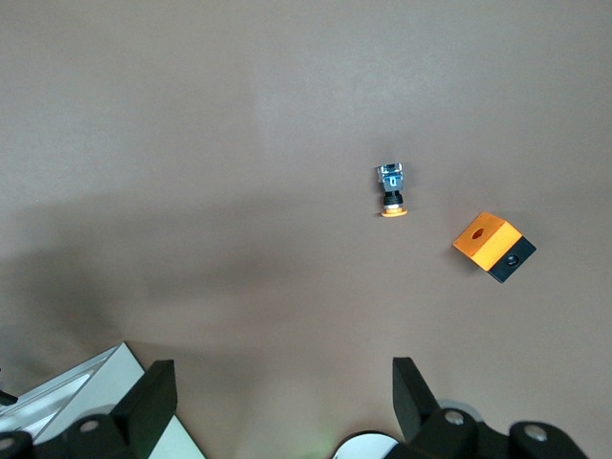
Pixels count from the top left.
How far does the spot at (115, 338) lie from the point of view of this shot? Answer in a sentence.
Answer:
The spot at (115, 338) sits 64.4 centimeters from the camera.
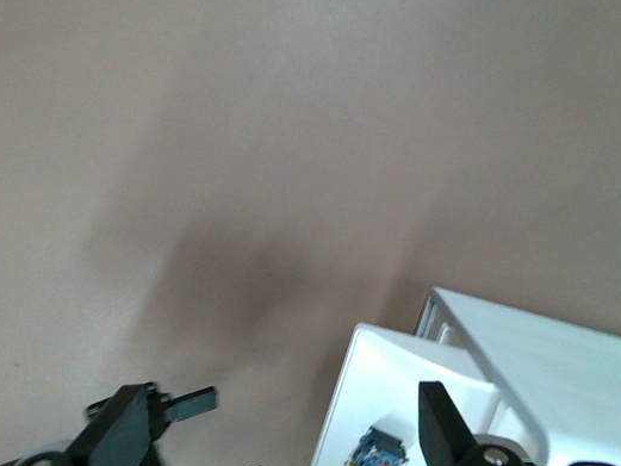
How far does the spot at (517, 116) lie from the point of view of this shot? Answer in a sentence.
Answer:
The spot at (517, 116) sits 48.8 centimeters from the camera.
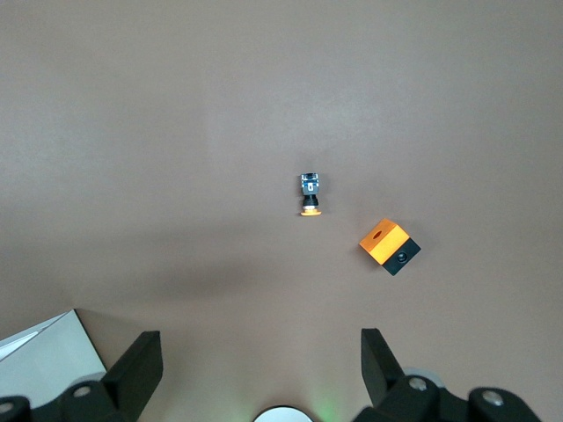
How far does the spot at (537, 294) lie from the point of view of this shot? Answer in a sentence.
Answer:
The spot at (537, 294) sits 70.3 centimeters from the camera.
